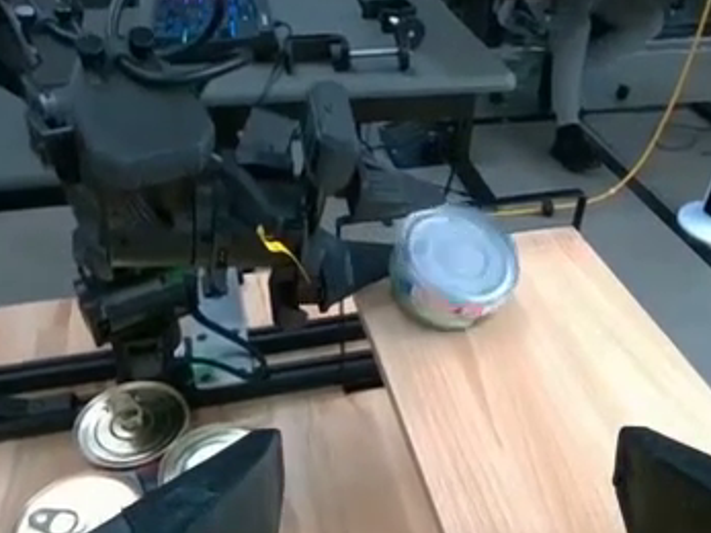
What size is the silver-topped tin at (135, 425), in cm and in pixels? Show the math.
Actual size ≈ 8.6 cm
Endpoints: (74, 425), (187, 425)
Size in pixels = 187 - 74 = 113 px
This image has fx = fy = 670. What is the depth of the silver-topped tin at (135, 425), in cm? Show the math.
Depth = focal length * actual size / size in pixels = 670 * 8.6 / 113 = 51.0 cm
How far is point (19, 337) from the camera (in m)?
0.643
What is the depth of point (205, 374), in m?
0.585
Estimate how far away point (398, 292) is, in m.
0.445
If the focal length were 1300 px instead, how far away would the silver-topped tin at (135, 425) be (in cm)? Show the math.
Depth = focal length * actual size / size in pixels = 1300 * 8.6 / 113 = 98.9 cm
